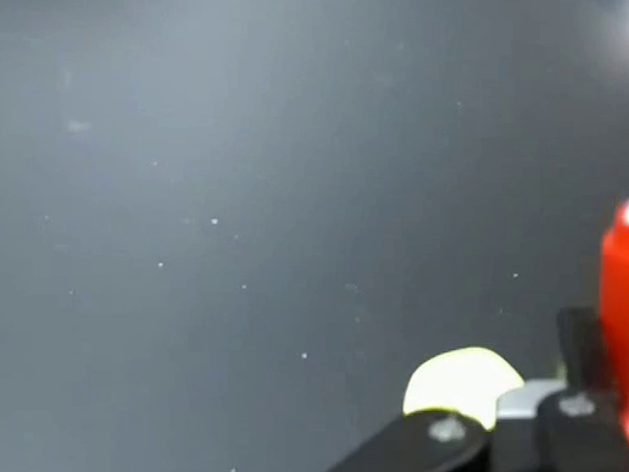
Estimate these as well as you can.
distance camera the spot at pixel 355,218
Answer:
35 cm
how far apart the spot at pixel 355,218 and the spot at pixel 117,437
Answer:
12 cm
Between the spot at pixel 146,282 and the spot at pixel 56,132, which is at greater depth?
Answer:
the spot at pixel 56,132
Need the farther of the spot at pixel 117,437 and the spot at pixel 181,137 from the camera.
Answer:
the spot at pixel 181,137
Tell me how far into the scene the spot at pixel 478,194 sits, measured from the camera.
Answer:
36 cm
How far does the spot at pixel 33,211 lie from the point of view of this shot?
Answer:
35 cm
